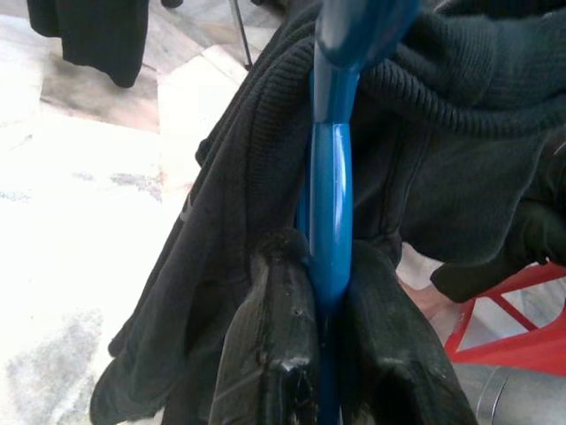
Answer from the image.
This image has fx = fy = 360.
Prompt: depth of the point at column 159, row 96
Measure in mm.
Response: roughly 1137 millimeters

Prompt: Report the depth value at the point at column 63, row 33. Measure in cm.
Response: roughly 91.0 centimeters

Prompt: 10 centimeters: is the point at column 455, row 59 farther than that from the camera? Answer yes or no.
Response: no

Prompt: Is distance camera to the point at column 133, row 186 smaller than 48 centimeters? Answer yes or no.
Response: no

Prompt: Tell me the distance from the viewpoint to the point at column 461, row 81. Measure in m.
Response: roughly 0.075 meters

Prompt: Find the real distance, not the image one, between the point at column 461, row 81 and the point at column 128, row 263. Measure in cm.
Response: roughly 87.2 centimeters

